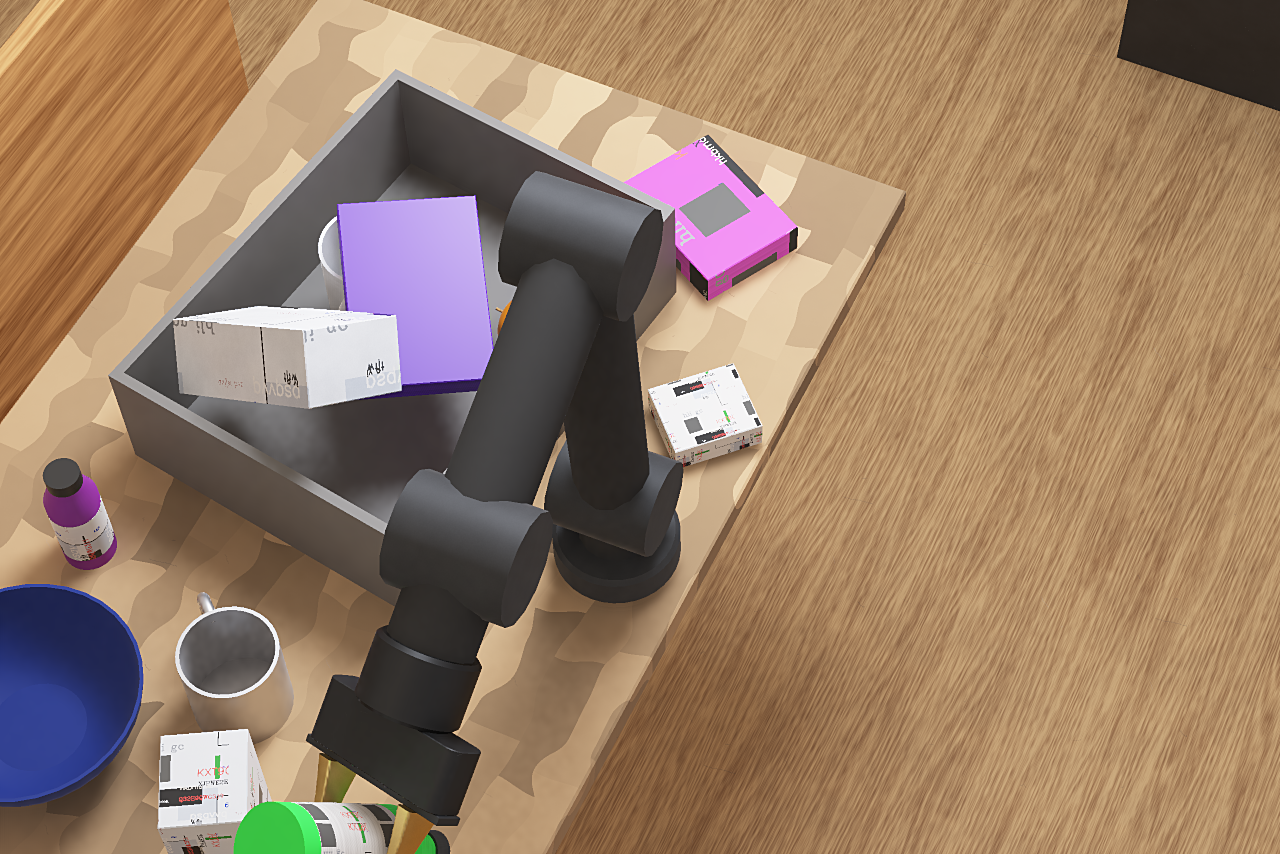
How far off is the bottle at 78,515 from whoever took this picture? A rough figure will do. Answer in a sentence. The bottle at 78,515 is at a depth of 2.0m.
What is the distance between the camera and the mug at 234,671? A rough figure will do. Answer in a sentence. The camera sees the mug at 234,671 at a depth of 2.0m.
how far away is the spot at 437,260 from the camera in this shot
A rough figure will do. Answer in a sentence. The spot at 437,260 has a depth from the camera of 2.1m.
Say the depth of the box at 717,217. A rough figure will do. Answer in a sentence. The box at 717,217 lies at roughly 2.3m from the camera.
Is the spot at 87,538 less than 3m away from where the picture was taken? yes
